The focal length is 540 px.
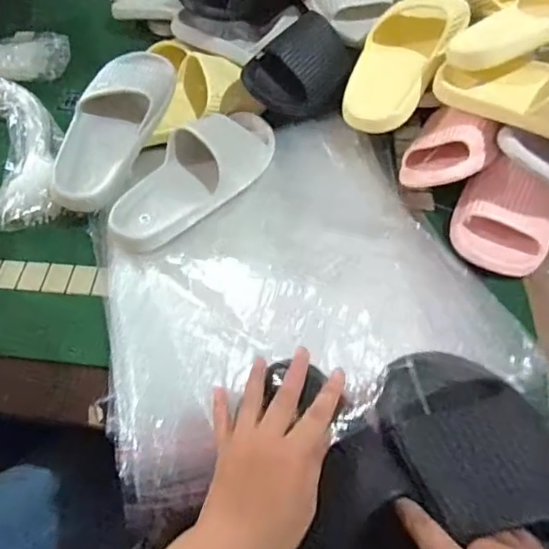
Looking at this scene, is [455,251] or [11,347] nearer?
[11,347]

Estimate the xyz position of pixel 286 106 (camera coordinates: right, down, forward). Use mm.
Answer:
(14, -221, 679)

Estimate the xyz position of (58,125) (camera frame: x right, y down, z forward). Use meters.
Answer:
(-0.324, -0.226, 0.749)

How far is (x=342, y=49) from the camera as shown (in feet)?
2.243

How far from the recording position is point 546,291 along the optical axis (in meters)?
0.611

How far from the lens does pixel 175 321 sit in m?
0.529

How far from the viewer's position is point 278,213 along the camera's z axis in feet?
2.004

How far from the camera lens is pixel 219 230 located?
598 millimetres

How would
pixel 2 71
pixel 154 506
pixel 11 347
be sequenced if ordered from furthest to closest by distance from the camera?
1. pixel 2 71
2. pixel 11 347
3. pixel 154 506

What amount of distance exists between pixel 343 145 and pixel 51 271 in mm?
387

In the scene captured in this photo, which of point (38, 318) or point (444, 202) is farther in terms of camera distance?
point (444, 202)

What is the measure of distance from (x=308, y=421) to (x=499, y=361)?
9.39 inches

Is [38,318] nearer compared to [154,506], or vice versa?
[154,506]

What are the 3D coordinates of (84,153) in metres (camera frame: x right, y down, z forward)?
(-0.242, -0.155, 0.641)

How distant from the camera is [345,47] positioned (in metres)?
0.684

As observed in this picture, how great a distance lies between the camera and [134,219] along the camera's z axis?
60.3 cm

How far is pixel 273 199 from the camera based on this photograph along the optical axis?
0.623 meters

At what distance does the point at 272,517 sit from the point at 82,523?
439 millimetres

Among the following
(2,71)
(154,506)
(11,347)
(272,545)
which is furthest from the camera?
(2,71)

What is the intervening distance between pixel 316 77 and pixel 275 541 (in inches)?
20.74

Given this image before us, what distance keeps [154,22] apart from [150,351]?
0.603 m

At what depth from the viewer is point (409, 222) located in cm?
60.4

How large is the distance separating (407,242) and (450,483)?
0.873ft
